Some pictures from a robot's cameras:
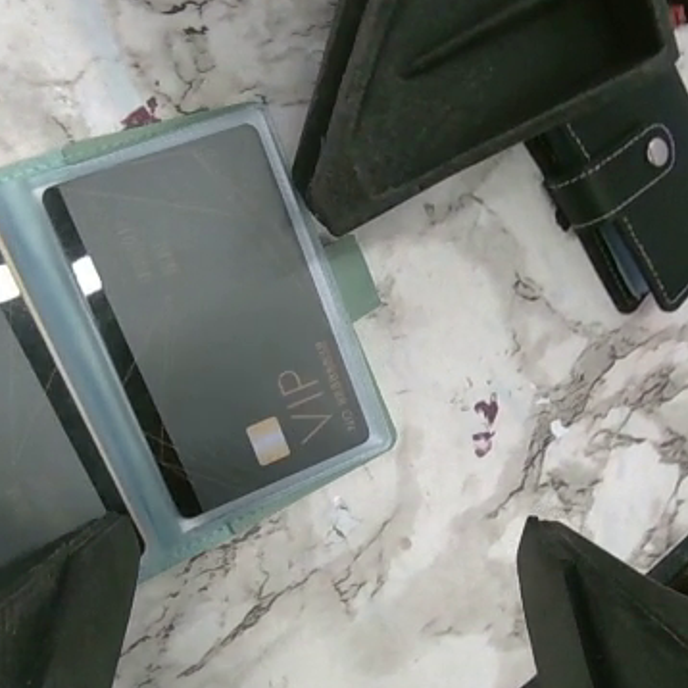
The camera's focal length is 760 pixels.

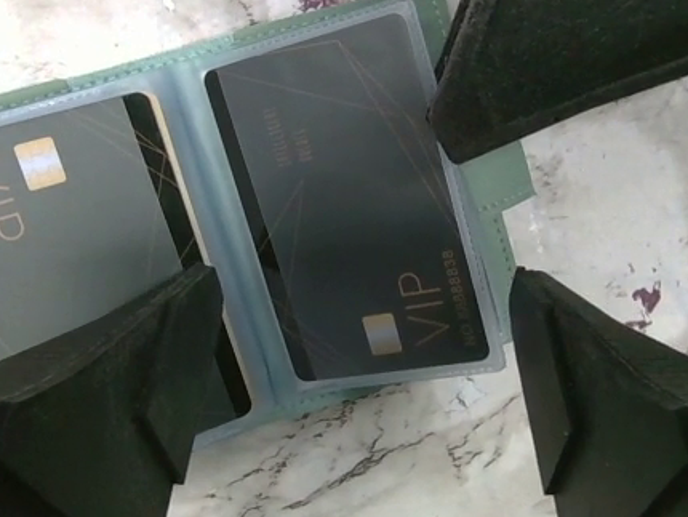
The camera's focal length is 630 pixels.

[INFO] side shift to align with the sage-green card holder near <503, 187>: Right by 38 mm
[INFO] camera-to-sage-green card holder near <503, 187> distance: 177 mm
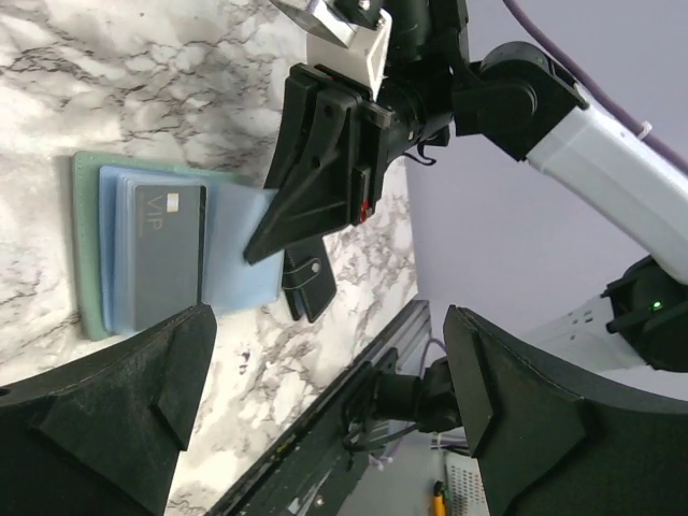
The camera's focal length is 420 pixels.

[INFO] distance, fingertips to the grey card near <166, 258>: 155 mm
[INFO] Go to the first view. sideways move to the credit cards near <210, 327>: Left by 29 mm
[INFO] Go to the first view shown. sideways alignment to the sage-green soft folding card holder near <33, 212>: Left by 65 mm
